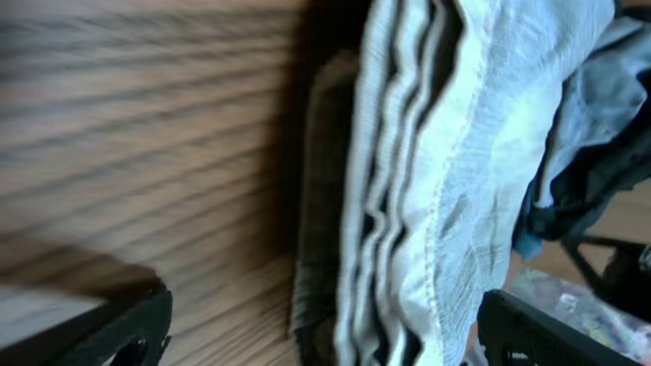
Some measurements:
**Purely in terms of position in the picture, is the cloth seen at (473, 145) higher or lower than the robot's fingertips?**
higher

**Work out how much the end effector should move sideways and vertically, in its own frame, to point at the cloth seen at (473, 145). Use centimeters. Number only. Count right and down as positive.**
6.9, -2.1

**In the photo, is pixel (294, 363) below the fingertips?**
yes

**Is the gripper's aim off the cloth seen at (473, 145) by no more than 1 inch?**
no

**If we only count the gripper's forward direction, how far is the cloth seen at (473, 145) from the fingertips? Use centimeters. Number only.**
7.5

